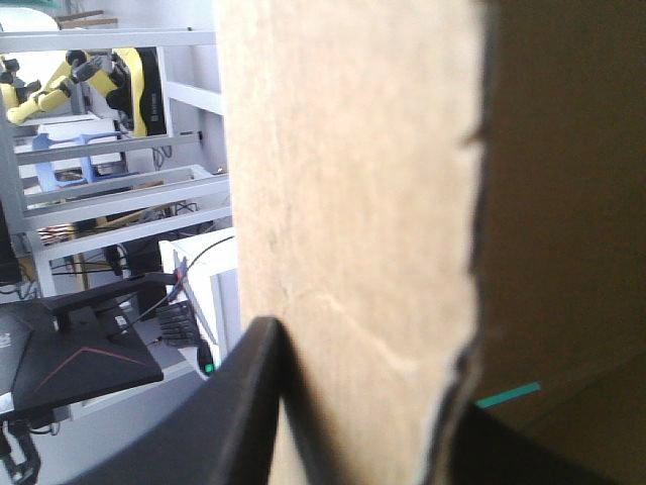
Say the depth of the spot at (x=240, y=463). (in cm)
6.5 centimeters

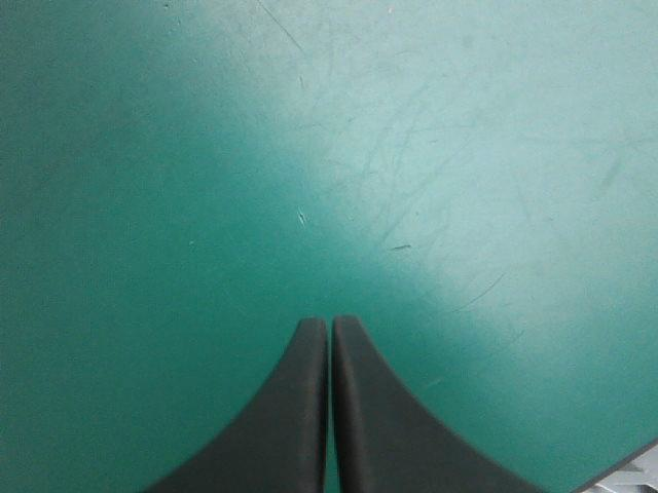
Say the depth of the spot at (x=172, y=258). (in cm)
26.2 centimeters

